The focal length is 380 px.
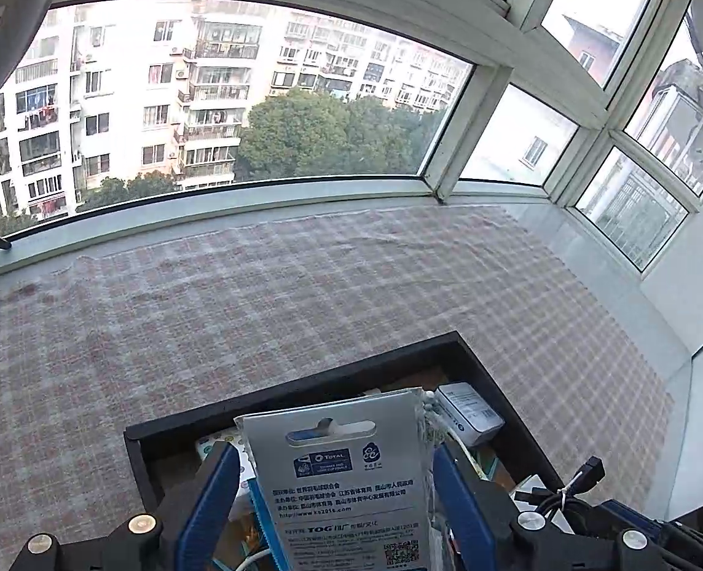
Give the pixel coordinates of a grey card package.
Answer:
[349, 496]

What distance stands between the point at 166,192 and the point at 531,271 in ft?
2.198

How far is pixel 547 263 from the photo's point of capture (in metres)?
0.776

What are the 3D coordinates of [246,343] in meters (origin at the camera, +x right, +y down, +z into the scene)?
(-0.106, 0.057, 0.369)

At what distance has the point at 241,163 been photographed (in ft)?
1.715

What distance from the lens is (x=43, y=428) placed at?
228mm

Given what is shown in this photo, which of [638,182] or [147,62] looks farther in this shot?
[638,182]

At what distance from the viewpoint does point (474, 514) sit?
6.9 cm

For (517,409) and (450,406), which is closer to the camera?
(450,406)

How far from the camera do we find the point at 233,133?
481mm

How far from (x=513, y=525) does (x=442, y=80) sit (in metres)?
0.726

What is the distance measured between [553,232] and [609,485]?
0.765m

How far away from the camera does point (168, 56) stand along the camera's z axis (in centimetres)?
35.0

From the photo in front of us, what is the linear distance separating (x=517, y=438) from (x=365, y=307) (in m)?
0.236

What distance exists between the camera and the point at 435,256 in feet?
2.012

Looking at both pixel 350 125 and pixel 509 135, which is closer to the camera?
pixel 350 125

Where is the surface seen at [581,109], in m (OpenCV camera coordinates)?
(0.648, -0.532, 0.850)

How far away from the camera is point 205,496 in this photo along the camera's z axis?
0.074 metres
